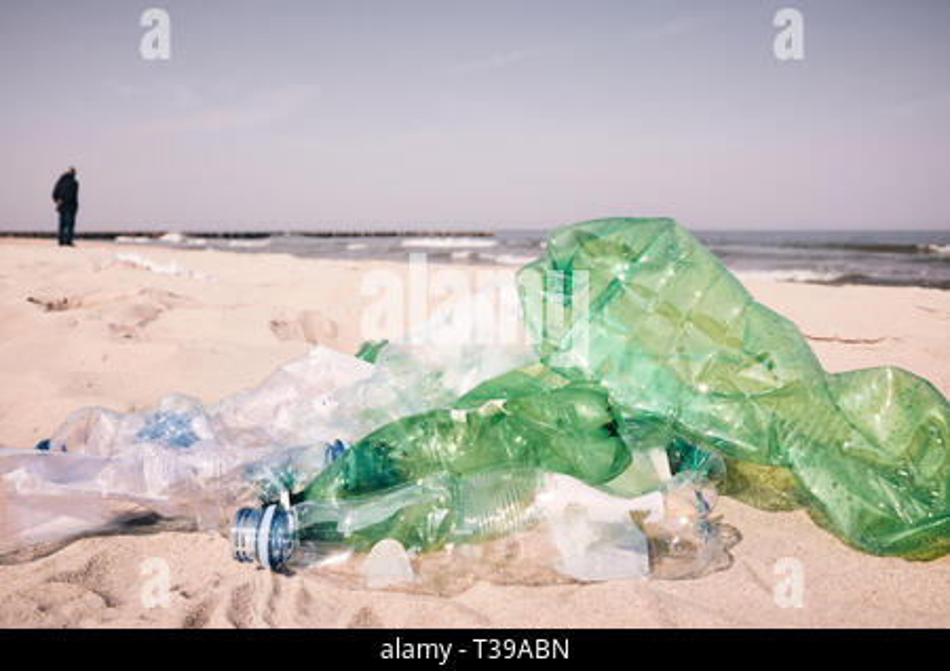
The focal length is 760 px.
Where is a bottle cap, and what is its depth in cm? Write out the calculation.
Pixel: (264, 537)
Edges: (231, 534), (296, 537)
Apparent span = √((296 − 231)² + (537 − 534)²) = 65 px
Actual span ≈ 3.3 cm
Depth = focal length × actual span ÷ apparent span = 760 × 3.3 ÷ 65 = 38.6 cm
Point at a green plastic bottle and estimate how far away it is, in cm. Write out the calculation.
Pixel: (486, 442)
Edges: (296, 496), (617, 420)
Apparent span = √((617 − 296)² + (496 − 420)²) = 330 px
Actual span ≈ 19.5 cm
Depth = focal length × actual span ÷ apparent span = 760 × 19.5 ÷ 330 = 44.9 cm
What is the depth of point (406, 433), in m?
0.464
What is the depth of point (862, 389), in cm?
46.9
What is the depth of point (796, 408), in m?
0.458
